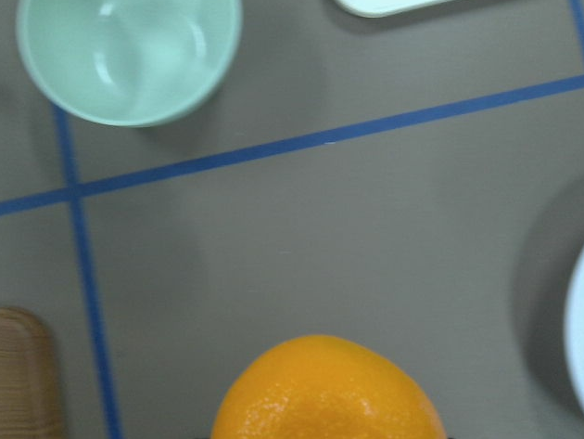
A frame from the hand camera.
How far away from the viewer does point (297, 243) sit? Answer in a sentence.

The camera sees point (297, 243) at a depth of 0.318 m.

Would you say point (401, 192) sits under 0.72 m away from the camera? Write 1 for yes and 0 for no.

1

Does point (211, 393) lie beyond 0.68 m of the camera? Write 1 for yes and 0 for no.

0

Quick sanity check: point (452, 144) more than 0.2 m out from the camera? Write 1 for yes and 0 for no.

1

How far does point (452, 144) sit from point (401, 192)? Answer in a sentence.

From point (401, 192) to point (452, 144) it is 0.054 m.

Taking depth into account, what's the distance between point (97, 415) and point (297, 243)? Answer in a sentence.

A straight line from point (97, 415) to point (297, 243) would be 0.189 m long.

